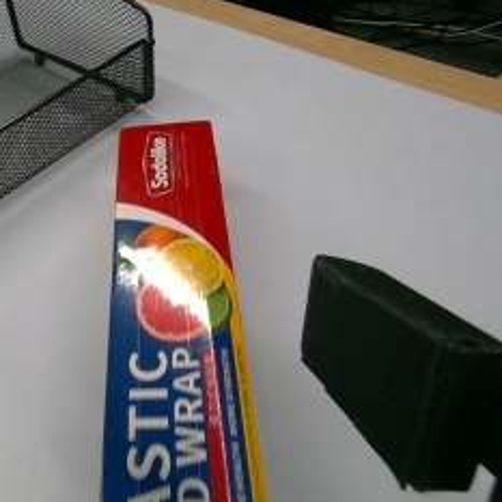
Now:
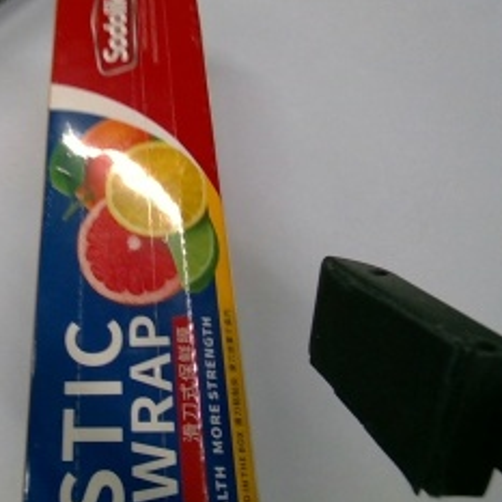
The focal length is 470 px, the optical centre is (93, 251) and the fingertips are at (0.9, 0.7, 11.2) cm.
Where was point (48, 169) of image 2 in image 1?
[115, 257]
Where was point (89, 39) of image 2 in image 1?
[141, 174]
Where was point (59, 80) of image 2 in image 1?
[121, 200]
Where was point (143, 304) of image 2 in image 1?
[180, 341]
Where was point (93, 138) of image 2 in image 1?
[145, 237]
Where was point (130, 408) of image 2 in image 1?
[174, 406]
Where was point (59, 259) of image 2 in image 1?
[124, 313]
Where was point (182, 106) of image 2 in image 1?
[205, 215]
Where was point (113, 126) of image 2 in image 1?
[158, 229]
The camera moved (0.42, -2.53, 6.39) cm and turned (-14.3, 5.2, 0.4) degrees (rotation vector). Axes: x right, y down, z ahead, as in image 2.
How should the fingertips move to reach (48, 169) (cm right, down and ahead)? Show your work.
Same point in image 1: (115, 257)
Lens distortion: small
Without the rotation = (115, 257) rotated by (14.3, -5.2, -0.4) degrees = (72, 137)
Shift in y = 137 - 169 = -32 px
Pixels from centre = 137 - 251 = -114 px
Depth = (focal length · move down - pixels from centre · move ahead) / shift = (470 · (-2.53) - (-114) · 6.39) / (-32) = (-1189.1 - (-728.46)) / (-32) = -460.64 / (-32) = 14.4 cm
Right of the camera = (x - centre x) · depth / focal length = (48 - 93) · 14.4 / 470 = -1.4 cm
Down from the camera = (y - centre y) · depth / focal length = (169 - 251) · 14.4 / 470 = -2.5 cm
Offset = (right, down, depth) - fingertips = (-1.4, -2.5, 14.4) - (0.9, 0.7, 11.2) = (-2.3, -3.2, 3.2) cm
Between the fingers? no
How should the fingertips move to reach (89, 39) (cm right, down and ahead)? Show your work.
Same point in image 1: (141, 174)
Lens distortion: small
Without the rotation = (141, 174) rotated by (14.3, -5.2, -0.4) degrees = (99, 46)
Shift in x = 99 - 89 = 10 px
Pixels from centre = 99 - 93 = 6 px
Depth = (focal length · move right - pixels from centre · move ahead) / shift = (470 · 0.42 - 6 · 6.39) / 10 = (197.4 - 38.34) / 10 = 159.06 / 10 = 15.9 cm
Right of the camera = (x - centre x) · depth / focal length = (89 - 93) · 15.9 / 470 = -0.1 cm
Down from the camera = (y - centre y) · depth / focal length = (39 - 251) · 15.9 / 470 = -7.2 cm
Offset = (right, down, depth) - fingertips = (-0.1, -7.2, 15.9) - (0.9, 0.7, 11.2) = (-1.0, -7.9, 4.7) cm
Between the fingers? no
